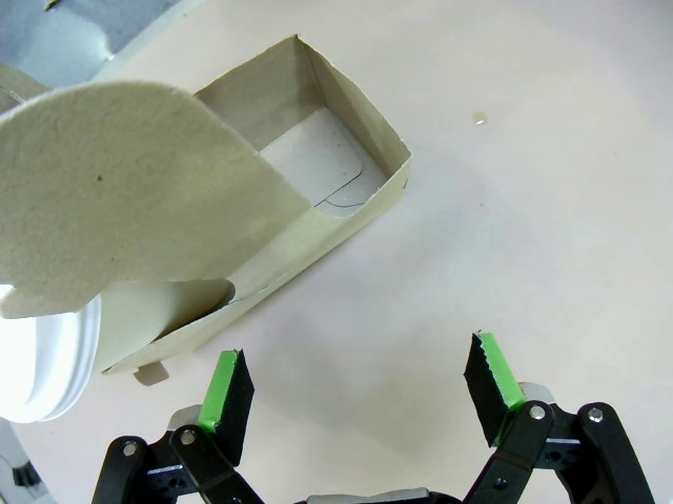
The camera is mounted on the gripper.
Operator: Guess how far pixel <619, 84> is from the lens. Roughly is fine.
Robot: around 9 inches
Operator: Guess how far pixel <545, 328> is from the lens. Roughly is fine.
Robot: around 9 inches
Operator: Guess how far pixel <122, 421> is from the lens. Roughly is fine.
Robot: around 10 inches
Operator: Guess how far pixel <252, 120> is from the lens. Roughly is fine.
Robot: around 9 inches
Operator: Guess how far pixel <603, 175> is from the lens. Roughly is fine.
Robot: around 9 inches
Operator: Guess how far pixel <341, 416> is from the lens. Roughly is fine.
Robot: around 9 inches
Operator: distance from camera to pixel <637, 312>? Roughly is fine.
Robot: around 8 inches
